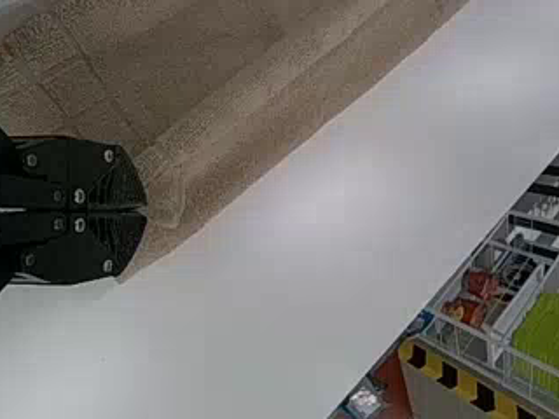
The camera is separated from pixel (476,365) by 158.1 centimetres.
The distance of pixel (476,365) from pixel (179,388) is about 161.4 centimetres.
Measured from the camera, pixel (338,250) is 43.0 centimetres away.
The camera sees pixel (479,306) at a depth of 161.8 centimetres.
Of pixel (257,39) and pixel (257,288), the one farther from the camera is pixel (257,288).
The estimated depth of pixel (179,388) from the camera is 33.9 centimetres.
